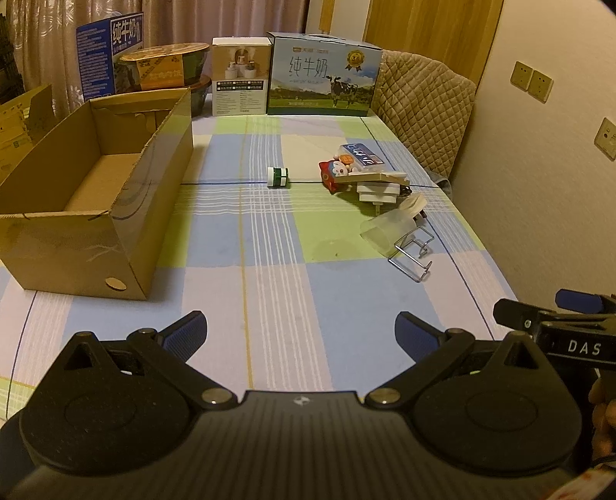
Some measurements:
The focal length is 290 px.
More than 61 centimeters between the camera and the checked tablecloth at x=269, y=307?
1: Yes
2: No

2

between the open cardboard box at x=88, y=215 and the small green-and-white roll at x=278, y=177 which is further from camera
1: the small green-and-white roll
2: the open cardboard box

1

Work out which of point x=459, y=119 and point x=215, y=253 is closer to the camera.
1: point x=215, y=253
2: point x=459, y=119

1

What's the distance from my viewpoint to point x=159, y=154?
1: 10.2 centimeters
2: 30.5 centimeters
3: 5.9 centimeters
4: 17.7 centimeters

2

